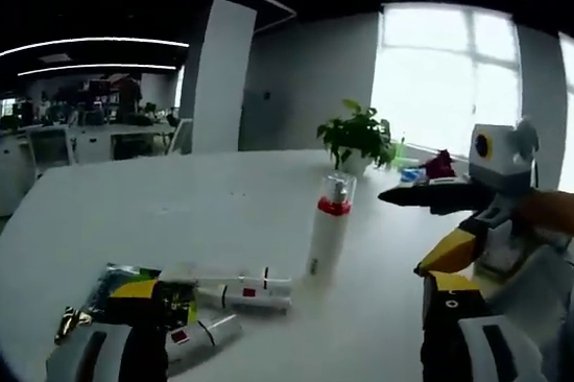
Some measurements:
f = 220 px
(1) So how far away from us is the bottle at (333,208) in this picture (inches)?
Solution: Maybe 10.9 in.
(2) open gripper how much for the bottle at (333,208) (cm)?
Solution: 4.4 cm wide.
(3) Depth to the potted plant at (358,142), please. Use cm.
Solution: The potted plant at (358,142) sits about 95.2 cm away.
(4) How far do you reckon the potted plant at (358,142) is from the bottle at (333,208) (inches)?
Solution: My estimate is 29.2 in.
